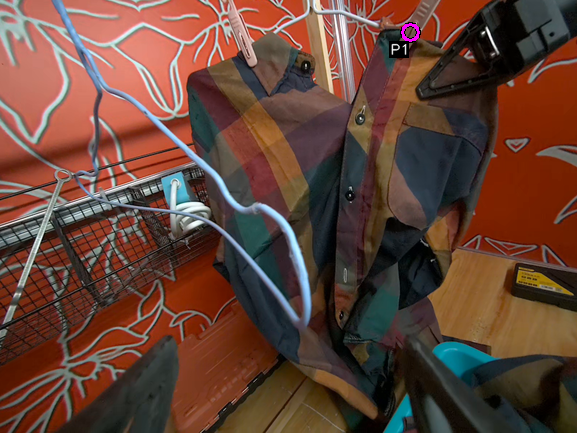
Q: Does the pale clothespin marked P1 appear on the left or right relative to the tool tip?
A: Right
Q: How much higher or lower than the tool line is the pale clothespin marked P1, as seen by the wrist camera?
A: Up 131mm
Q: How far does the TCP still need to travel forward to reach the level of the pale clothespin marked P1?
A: 260mm
